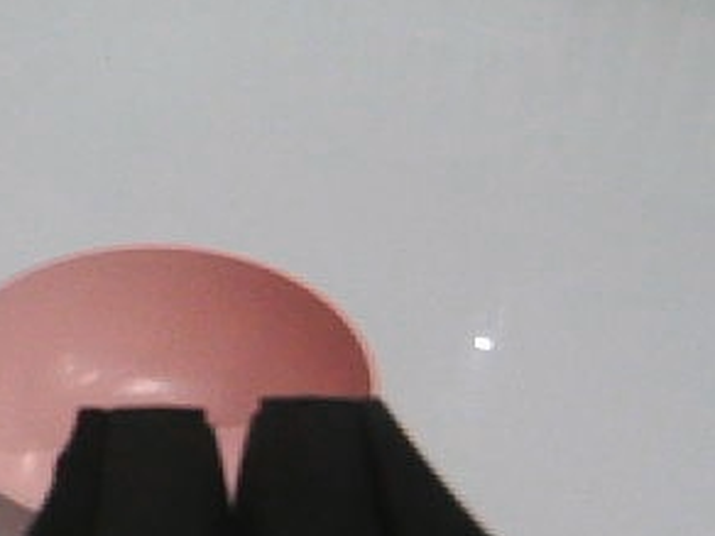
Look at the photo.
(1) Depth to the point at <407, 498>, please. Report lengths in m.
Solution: about 0.10 metres
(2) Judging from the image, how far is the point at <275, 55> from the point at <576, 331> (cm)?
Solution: about 29 centimetres
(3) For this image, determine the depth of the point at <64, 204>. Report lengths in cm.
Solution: about 54 centimetres
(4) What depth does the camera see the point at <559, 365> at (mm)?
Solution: about 485 millimetres
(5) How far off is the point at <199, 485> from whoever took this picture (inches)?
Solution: about 4 inches
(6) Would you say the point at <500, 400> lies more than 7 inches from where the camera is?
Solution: yes
